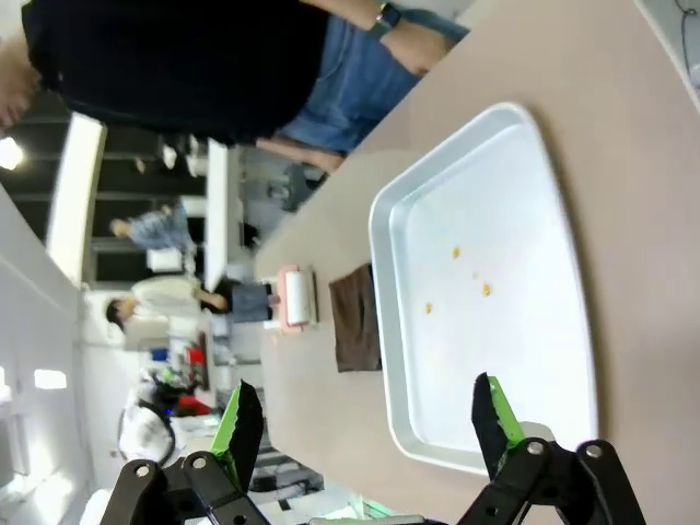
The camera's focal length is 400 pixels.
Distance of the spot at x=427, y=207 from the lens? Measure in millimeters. 487
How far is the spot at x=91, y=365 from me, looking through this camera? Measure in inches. 169.0
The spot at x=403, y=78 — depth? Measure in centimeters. 65.9
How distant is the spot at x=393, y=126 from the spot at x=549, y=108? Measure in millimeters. 275
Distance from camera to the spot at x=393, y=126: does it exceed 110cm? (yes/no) no
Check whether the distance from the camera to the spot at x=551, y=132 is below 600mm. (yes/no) yes
